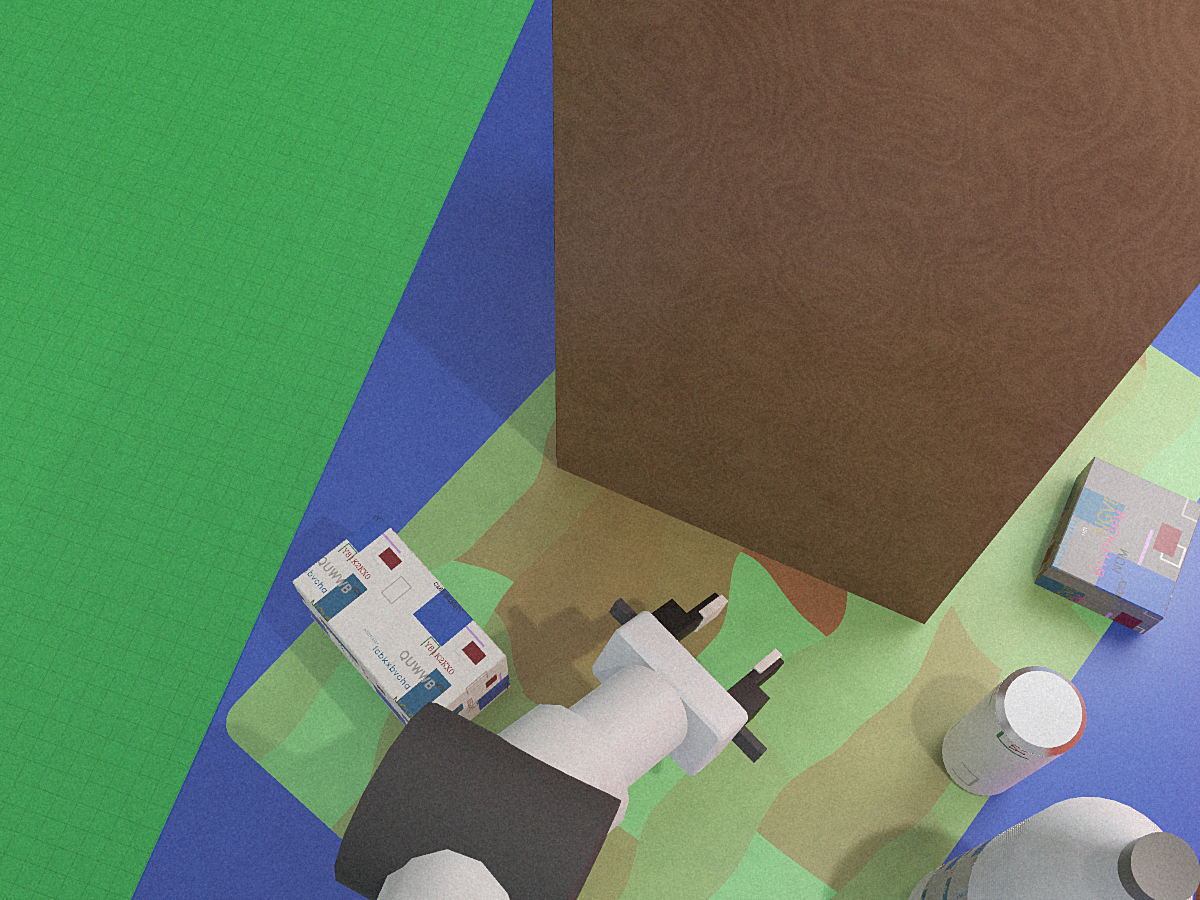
Taking 400 mm as the threshold, is the can at pixel 1014,731 beyond it from the camera? Yes or no?
Answer: Yes
Quick one: point 547,42 or the box at pixel 1119,546, which is farther out from the camera?
Answer: point 547,42
From the camera's point of view, is point 367,759 or point 388,317 farther away?
Answer: point 388,317
Looking at this photo, is point 563,761 or point 523,708 farther from where the picture was taken?
Answer: point 523,708
